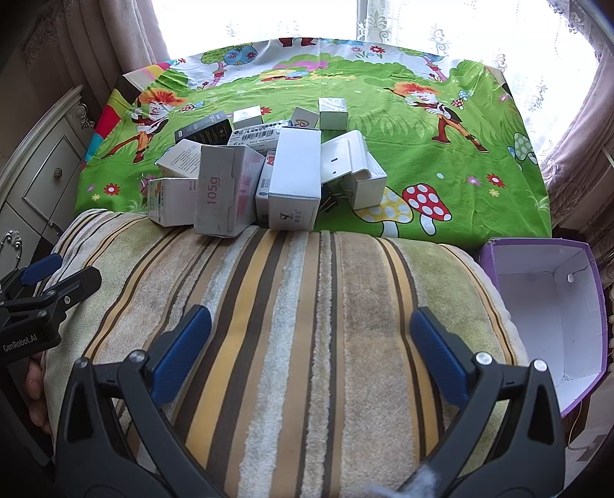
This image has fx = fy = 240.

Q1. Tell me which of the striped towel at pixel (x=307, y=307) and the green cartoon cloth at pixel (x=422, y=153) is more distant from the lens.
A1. The green cartoon cloth.

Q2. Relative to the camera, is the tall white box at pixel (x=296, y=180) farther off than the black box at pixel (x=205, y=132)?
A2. No.

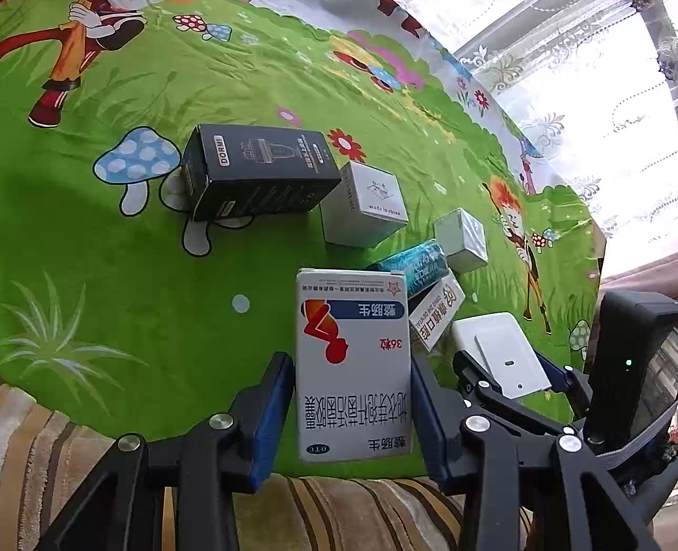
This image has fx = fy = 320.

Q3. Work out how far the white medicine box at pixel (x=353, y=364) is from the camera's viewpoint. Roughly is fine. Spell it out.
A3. Ten centimetres.

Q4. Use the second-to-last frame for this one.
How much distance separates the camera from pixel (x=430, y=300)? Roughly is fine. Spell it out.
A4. Eleven centimetres.

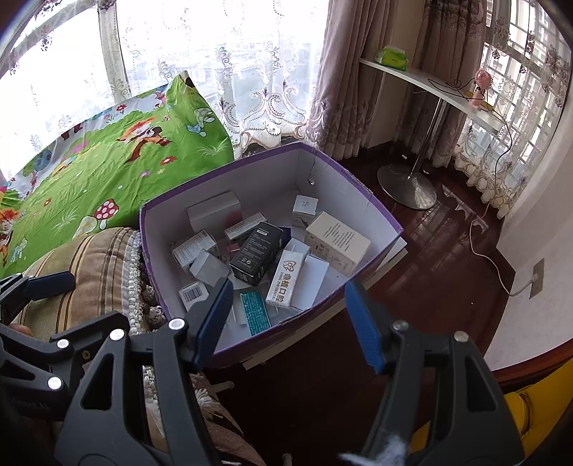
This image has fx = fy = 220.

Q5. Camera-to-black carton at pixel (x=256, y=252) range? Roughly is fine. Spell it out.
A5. Twenty-nine centimetres.

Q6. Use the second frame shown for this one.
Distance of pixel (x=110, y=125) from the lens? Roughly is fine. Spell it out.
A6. Fifteen centimetres.

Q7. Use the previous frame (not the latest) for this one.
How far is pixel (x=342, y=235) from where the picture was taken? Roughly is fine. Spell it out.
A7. Twenty-one centimetres.

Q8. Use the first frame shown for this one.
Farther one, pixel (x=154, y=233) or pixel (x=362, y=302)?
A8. Pixel (x=154, y=233).

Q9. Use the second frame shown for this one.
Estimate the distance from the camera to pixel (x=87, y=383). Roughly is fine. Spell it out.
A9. Eleven centimetres.

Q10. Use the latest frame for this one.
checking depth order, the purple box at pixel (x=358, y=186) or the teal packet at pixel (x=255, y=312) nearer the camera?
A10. The teal packet.

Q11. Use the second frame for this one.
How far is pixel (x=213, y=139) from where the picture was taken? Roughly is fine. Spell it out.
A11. Fourteen centimetres.

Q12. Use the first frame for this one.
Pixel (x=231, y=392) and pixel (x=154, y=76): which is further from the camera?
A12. Pixel (x=154, y=76).

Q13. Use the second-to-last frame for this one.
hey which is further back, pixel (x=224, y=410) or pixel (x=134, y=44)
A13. Pixel (x=134, y=44).

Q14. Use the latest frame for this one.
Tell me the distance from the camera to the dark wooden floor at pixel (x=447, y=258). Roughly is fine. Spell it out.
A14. Ninety-six centimetres.

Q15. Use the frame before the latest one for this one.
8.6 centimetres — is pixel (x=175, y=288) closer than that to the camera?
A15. No.

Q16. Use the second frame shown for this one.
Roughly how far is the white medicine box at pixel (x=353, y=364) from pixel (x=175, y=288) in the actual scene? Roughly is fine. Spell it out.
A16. Ten centimetres.

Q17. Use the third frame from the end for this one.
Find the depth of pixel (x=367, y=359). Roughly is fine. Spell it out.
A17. Nine centimetres.

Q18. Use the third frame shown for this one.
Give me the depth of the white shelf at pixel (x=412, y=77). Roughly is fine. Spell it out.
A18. Sixty-five centimetres.

